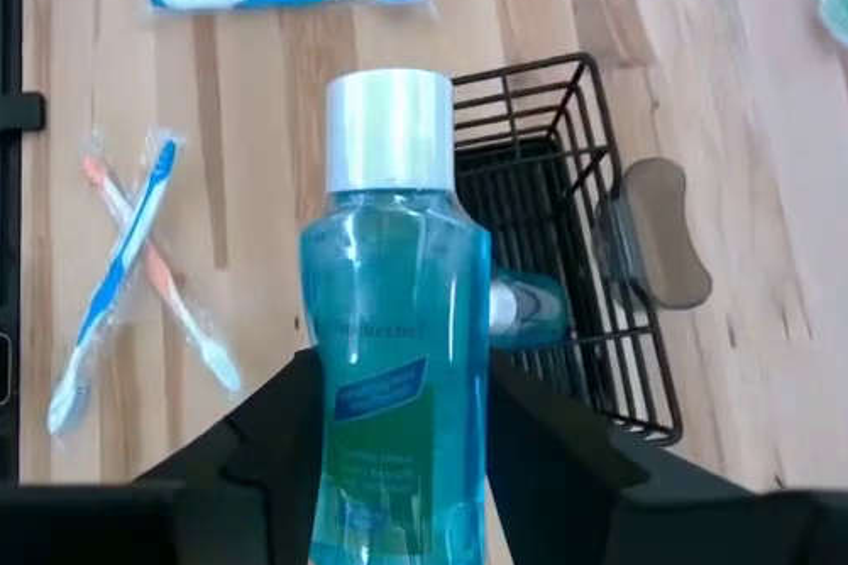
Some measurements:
Operator: Would the white cap at (388, 104) make it through a 1 centimeter-wide passage?
[1] No [2] Yes
Robot: [1] No
Operator: Which is nearer to us in this shot, the toothbrush at (71, 389) or the white cap at (388, 104)?
[1] the white cap [2] the toothbrush
Robot: [1] the white cap
Operator: If you stretched a string from the white cap at (388, 104) straight to the toothbrush at (71, 389), how long would it be?
[1] 30 centimeters [2] 10 centimeters [3] 17 centimeters
Robot: [1] 30 centimeters
